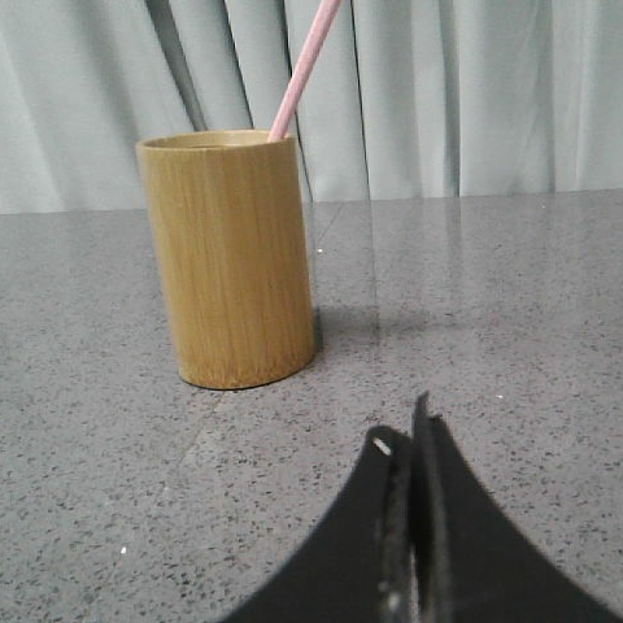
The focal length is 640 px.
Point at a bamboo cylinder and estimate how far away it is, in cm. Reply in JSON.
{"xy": [231, 256], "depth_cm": 32.5}
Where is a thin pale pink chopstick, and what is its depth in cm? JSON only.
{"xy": [304, 73], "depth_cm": 32.0}
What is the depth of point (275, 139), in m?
0.33
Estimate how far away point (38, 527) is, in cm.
25.8
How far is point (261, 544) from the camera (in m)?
0.24
